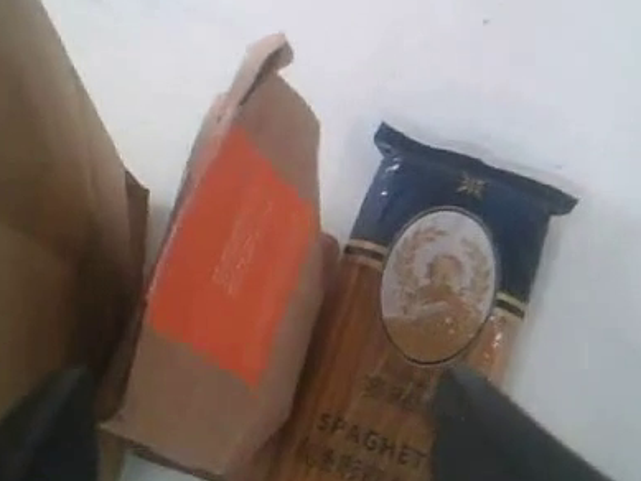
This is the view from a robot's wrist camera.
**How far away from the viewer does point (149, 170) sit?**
40.7 cm

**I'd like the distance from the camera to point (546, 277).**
40.4 cm

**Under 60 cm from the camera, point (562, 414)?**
Yes

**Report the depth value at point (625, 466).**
37.9 cm

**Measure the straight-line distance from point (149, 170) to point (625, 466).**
26.3 cm

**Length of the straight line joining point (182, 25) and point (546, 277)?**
23.0 cm

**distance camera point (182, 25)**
43.4 cm

